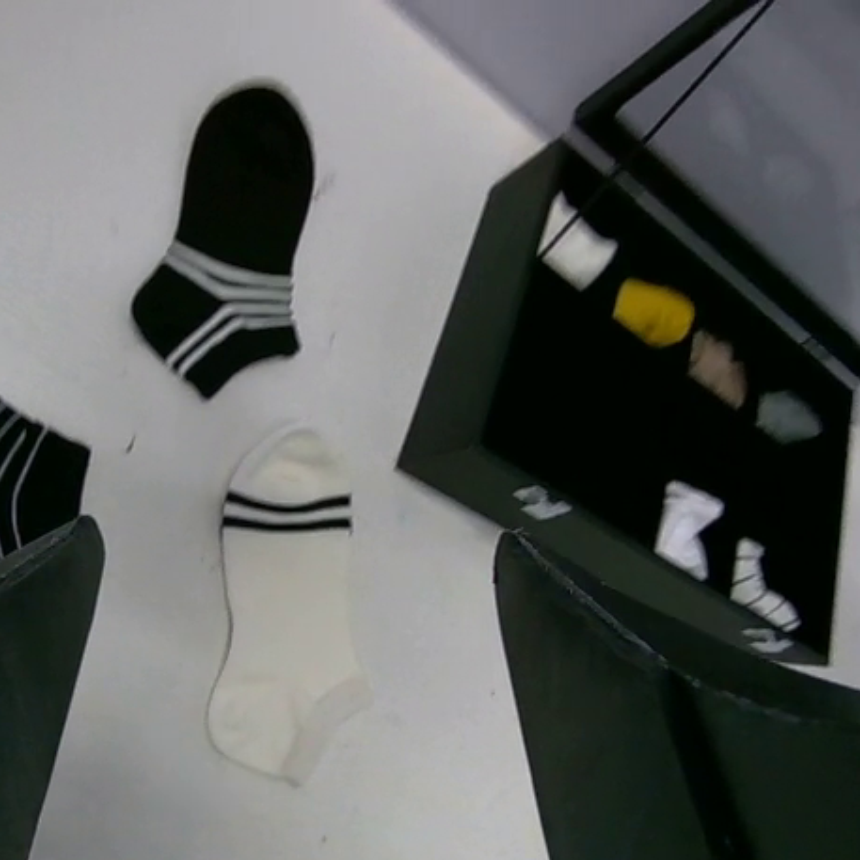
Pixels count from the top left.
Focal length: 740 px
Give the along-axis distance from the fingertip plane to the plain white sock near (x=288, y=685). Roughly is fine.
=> Roughly 80 mm ahead of the tips.
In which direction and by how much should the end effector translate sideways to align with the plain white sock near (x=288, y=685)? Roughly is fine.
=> 16 mm to the left, approximately.
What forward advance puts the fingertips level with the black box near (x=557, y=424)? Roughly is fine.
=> Looks like 250 mm.
